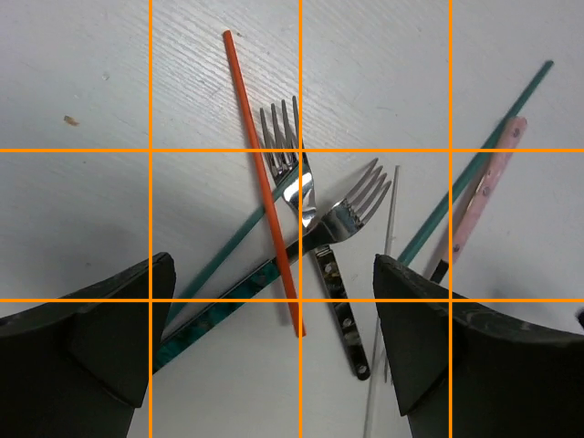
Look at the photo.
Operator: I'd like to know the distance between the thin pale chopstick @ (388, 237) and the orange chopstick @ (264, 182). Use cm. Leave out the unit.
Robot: 10.1
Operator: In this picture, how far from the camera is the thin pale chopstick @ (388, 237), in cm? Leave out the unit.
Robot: 25.6
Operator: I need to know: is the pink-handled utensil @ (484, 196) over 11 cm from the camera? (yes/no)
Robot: Yes
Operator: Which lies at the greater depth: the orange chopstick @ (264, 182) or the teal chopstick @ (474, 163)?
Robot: teal chopstick
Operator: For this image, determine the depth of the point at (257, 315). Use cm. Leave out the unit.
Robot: 24.1
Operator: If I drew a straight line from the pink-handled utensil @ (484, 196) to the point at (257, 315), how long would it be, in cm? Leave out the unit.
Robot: 18.1
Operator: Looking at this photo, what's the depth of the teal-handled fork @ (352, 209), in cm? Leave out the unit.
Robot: 24.3
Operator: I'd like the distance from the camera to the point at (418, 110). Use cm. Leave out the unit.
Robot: 23.9
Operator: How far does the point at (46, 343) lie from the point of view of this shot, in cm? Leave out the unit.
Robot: 7.1
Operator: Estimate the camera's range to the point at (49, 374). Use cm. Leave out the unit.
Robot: 7.2
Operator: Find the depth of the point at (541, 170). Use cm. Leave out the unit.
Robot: 28.1
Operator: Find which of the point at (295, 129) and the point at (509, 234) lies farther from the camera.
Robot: point at (509, 234)
